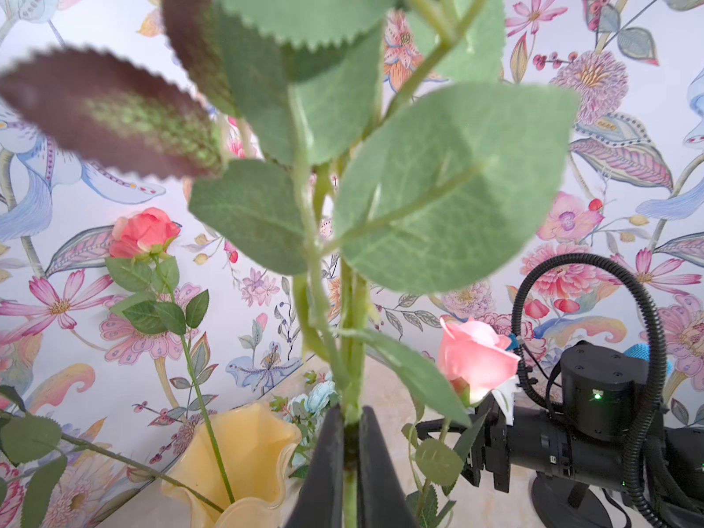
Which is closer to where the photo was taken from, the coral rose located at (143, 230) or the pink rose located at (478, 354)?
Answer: pink rose
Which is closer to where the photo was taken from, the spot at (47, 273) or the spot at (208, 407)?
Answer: spot at (47, 273)
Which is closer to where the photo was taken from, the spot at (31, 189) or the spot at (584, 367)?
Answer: spot at (584, 367)
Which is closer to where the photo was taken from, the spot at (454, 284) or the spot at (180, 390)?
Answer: spot at (454, 284)
